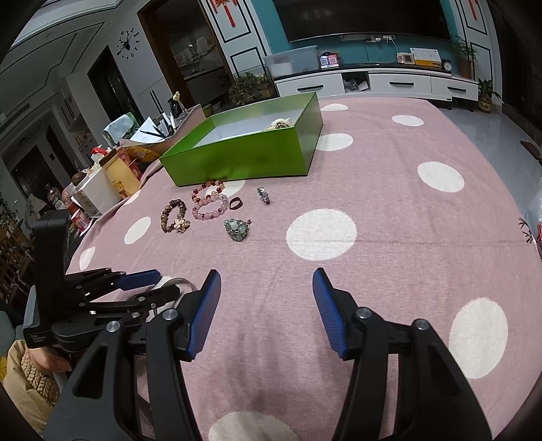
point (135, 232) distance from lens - 33.6 centimetres
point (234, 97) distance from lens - 184.7 centimetres
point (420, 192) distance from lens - 19.7 centimetres
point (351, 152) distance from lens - 29.4 centimetres
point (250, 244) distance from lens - 22.8 centimetres
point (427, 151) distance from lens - 24.2 centimetres
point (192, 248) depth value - 25.4 centimetres
